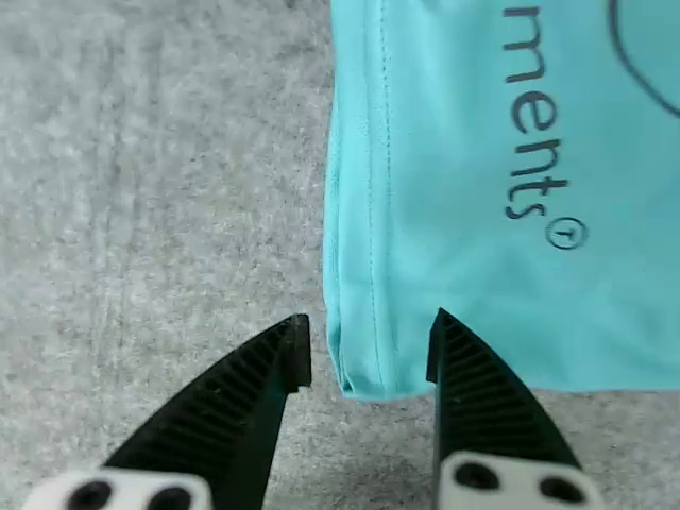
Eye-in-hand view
1. How far is the point at (147, 317) from me, looking through this camera?
A) 11.2 cm
B) 30.2 cm
C) 18.4 cm
D) 6.8 cm
C
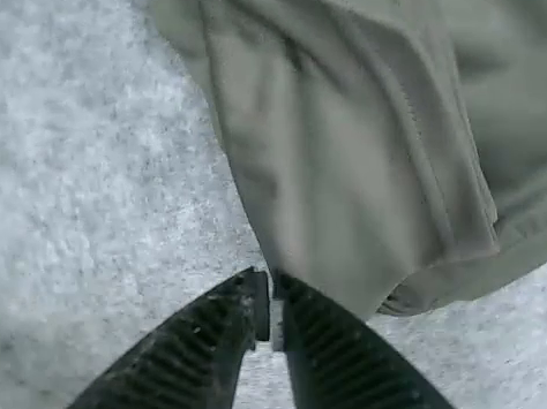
2. How far is the point at (181, 278) from me, looking through this camera?
A) 4.5 cm
B) 19.7 cm
C) 2.2 cm
D) 9.5 cm
B
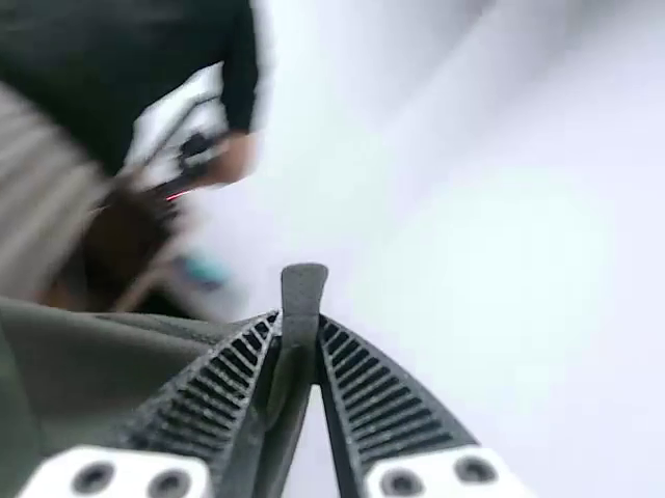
3. How far is the point at (569, 255) from me, looking through this camera?
A) 50.5 cm
B) 79.4 cm
B
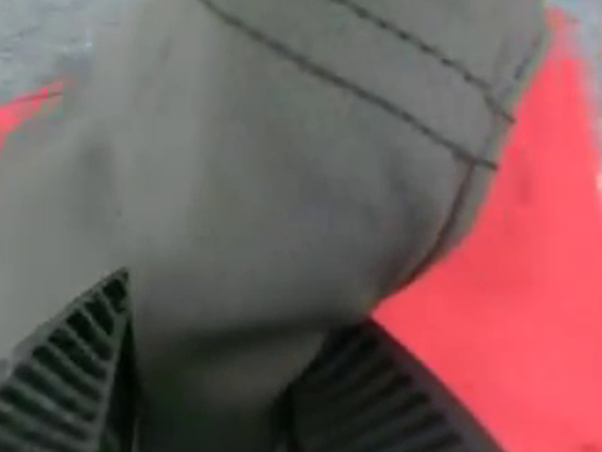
4. How far is the red shirt seen at (544, 289) from me, looking through this camera?
A) 10.8 cm
B) 49.4 cm
C) 23.1 cm
C
